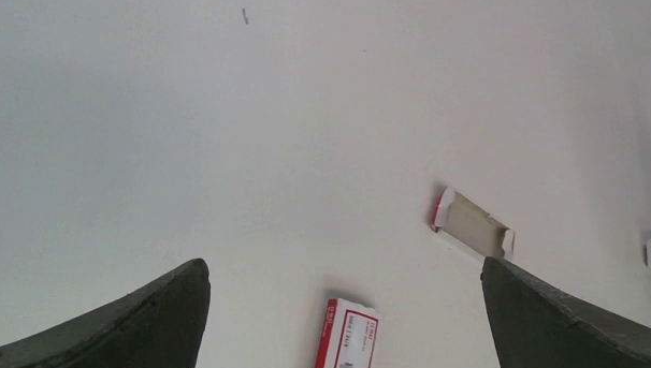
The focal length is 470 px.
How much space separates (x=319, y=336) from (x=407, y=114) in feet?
0.635

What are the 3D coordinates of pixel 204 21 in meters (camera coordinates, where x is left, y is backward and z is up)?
(0.081, -0.327, 0.109)

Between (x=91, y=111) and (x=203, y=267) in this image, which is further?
(x=91, y=111)

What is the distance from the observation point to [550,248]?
1.338 ft

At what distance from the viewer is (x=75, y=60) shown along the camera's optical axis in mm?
281

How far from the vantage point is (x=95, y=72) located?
28.3cm

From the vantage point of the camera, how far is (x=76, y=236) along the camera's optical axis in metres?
0.249

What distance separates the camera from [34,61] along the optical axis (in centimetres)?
27.1

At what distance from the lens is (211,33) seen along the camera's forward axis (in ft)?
1.069

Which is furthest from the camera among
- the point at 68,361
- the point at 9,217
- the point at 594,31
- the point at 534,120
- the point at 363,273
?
the point at 594,31

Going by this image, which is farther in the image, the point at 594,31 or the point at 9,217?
the point at 594,31

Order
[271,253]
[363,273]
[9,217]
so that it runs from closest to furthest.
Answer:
1. [9,217]
2. [271,253]
3. [363,273]

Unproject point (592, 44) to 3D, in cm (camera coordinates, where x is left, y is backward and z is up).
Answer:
(-32.6, -55.5, 17.0)

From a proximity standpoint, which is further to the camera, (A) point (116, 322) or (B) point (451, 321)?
(B) point (451, 321)

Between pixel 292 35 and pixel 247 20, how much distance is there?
0.113ft

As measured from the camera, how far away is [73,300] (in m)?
0.239

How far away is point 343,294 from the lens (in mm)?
305

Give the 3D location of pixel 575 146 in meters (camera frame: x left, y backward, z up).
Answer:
(-0.262, -0.473, 0.040)

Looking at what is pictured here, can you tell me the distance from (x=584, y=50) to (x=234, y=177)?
46.8 cm

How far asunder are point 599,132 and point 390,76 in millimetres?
280

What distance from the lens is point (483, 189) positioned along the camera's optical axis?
15.53 inches

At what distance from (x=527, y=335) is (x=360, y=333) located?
0.186 meters

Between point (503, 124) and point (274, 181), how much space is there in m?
0.242
